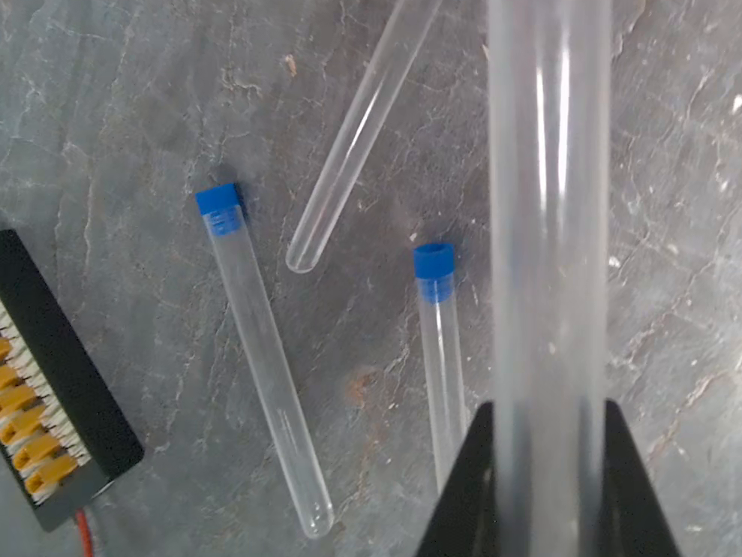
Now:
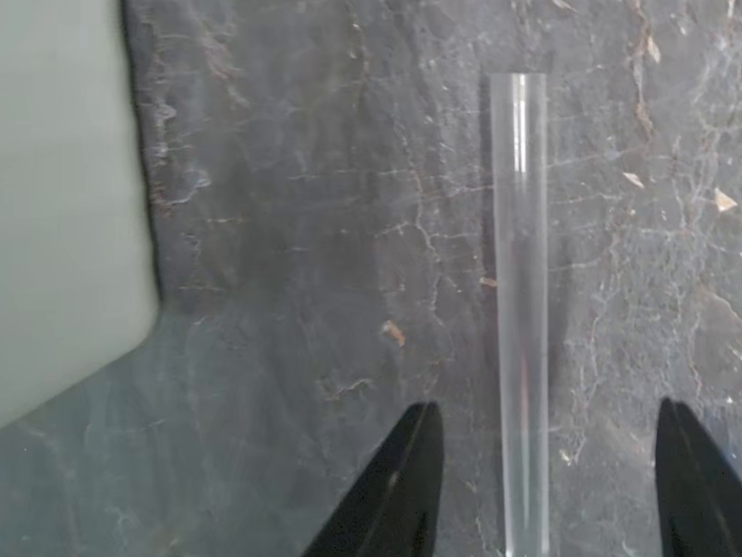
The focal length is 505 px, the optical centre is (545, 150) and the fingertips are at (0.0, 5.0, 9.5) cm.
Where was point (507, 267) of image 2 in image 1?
[383, 63]
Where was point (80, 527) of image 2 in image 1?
out of view
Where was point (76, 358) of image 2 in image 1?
out of view
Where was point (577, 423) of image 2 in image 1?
[377, 187]
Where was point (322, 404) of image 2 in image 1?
[219, 87]
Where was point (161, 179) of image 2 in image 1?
out of view
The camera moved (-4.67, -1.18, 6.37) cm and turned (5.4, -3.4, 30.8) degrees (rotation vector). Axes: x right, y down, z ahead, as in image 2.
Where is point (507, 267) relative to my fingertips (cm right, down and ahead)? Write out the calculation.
In image 1: (383, 63)
Lens distortion: small
With the camera's turn undone = (383, 63) rotated by (-5.4, 3.4, -30.8) degrees = (406, 195)
Disparity in x = 406 − 507 = -101 px
Pixels from centre = 406 − 545 = -139 px
Depth = (focal length × move right − pixels from centre × move ahead) ÷ disparity = (505 × (-4.67) − (-139) × 6.37) ÷ (-101) = (-2358.35 − (-885.43)) ÷ (-101) = -1472.92 ÷ (-101) = 14.6 cm
Right of the camera ≈ -1.1 cm
Down from the camera ≈ 3.2 cm
Offset = (right, down, depth) − fingertips = (-1.1, 3.2, 14.6) − (0.0, 5.0, 9.5) = (-1.1, -1.8, 5.1) cm
Between the fingers? no
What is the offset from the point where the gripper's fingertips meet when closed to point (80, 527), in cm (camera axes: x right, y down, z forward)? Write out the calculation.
In image 1: out of view, so can't triangulate
Depth ≈ 22.0 cm
Right of the camera ≈ -20.3 cm
Down from the camera ≈ 15.4 cm
Offset = (right, down, depth) − fingertips = (-20.3, 15.4, 22.0) − (0.0, 5.0, 9.5) = (-20.3, 10.4, 12.5) cm
Between the fingers? no
